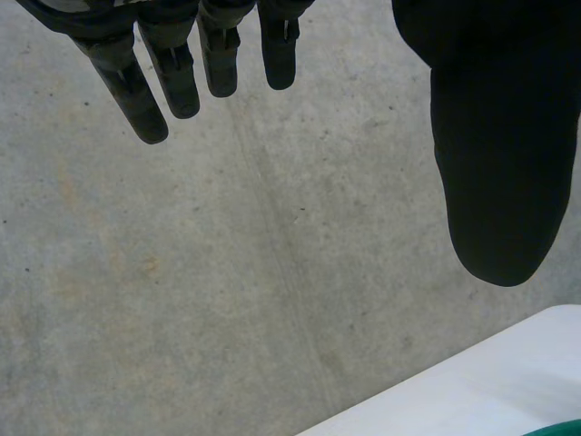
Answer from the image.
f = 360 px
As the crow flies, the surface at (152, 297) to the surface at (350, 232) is 42.7 centimetres.
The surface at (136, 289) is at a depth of 66.4 centimetres.
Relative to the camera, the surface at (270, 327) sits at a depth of 71.8 centimetres.
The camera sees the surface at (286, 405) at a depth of 70.9 centimetres.
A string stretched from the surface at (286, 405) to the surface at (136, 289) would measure 37.2 centimetres.
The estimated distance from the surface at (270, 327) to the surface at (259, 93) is 49.4 centimetres.
